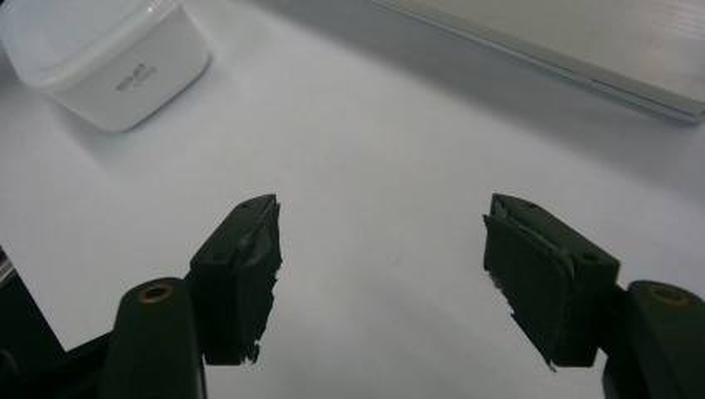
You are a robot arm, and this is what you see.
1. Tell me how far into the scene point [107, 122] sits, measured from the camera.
Point [107, 122] sits about 10.2 in away.
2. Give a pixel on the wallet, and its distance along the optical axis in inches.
The camera can't see the wallet from here.
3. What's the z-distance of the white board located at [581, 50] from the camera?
Estimated at 8.0 in.
